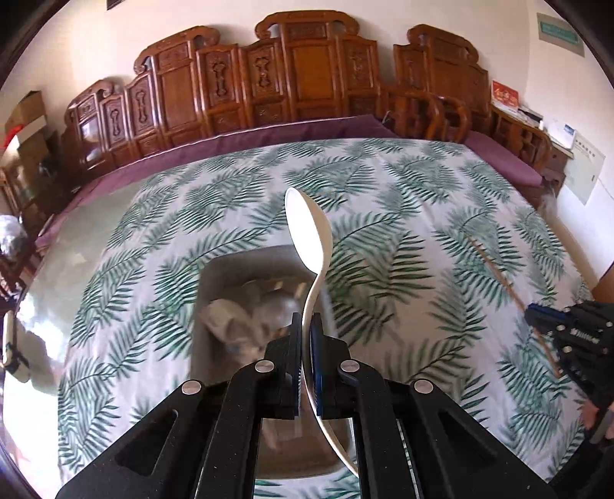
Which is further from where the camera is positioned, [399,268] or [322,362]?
[399,268]

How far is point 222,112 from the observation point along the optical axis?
3.147 feet

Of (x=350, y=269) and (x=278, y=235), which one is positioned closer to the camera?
(x=350, y=269)

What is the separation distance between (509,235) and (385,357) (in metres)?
0.326

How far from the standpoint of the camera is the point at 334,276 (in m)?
0.275

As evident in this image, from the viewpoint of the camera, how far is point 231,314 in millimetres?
227

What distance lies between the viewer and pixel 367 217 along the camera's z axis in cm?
34.1

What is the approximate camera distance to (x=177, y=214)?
0.386m

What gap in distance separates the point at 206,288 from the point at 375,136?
895 mm

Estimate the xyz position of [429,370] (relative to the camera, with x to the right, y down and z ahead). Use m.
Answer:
(0.121, 0.107, 0.192)

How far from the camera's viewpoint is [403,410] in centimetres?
6.1

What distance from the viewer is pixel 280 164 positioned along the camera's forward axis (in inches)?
18.60

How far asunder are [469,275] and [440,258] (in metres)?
0.047

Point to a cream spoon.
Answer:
(309, 234)

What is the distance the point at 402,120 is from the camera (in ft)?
2.597

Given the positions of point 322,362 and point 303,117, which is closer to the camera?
point 322,362

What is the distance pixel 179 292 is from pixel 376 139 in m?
0.581

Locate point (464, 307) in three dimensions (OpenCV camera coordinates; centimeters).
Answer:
(18.8, 5.5, 23.1)
